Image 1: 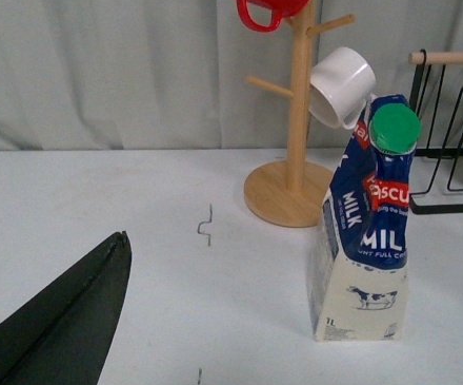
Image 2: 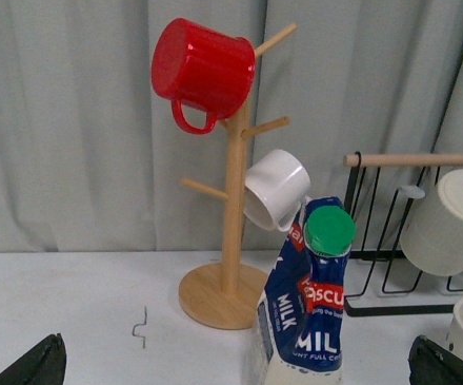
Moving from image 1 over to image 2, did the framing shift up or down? up
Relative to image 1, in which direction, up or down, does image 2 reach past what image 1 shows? up
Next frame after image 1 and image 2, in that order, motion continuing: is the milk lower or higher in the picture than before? lower
